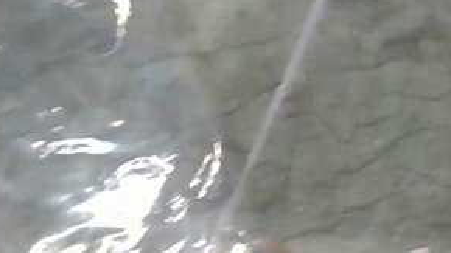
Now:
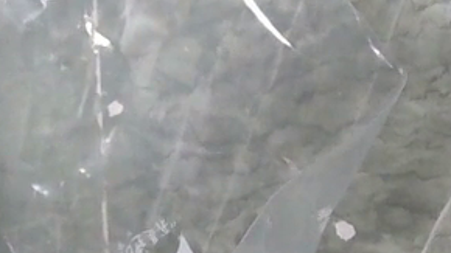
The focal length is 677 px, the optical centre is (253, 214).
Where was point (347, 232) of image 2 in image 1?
out of view
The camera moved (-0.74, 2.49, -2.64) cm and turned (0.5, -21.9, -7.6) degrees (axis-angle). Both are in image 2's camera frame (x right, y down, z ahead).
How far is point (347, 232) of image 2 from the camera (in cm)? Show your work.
In image 1: out of view, so can't triangulate
Estimated depth ≈ 22.9 cm
